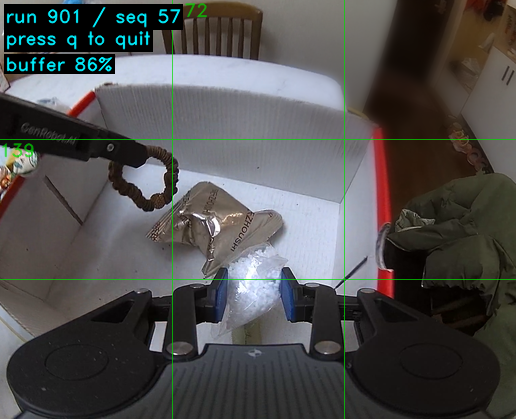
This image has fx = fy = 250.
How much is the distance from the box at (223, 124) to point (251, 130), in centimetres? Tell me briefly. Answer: My estimate is 2.7 cm.
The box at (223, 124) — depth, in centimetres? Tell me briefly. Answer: Estimated at 21.8 cm.
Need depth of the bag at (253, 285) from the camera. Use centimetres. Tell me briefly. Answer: Maybe 13.5 cm.
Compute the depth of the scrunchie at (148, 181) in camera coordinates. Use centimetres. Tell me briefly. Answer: The camera is 26.9 cm from the scrunchie at (148, 181).
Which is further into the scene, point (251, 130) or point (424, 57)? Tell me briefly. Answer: Probably point (424, 57).
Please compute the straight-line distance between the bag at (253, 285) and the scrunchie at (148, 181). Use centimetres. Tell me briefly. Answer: About 19.6 cm.
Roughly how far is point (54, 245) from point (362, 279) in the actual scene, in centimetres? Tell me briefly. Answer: Approximately 27.4 cm.
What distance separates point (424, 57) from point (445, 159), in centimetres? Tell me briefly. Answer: I'd say 141.6 cm.
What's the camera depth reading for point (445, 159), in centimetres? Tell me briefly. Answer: That's 148.8 cm.
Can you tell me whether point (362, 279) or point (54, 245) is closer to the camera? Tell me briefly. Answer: That's point (362, 279).
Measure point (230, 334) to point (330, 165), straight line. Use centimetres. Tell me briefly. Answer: About 17.3 cm apart.
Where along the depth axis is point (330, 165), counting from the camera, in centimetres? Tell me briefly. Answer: Roughly 22.6 cm from the viewpoint.
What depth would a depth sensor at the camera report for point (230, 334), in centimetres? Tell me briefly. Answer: The depth is 18.7 cm.
